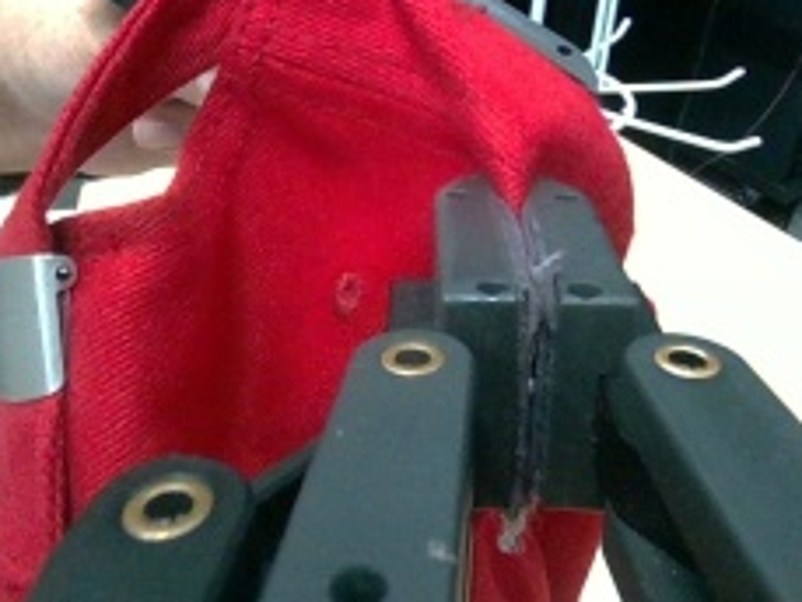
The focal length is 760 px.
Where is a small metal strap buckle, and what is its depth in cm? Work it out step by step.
Position in the image: (22, 323)
Endpoints: (28, 257), (28, 400)
Size in pixels = 400 - 257 = 143 px
Actual size ~ 1.9 cm
Distance from the camera = focal length * actual size / size in pixels = 760 * 1.9 / 143 = 10.1 cm
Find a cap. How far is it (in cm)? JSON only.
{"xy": [285, 222], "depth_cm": 12.0}
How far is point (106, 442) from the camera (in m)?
0.101
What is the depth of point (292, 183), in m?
0.118
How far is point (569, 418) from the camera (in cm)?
8.1
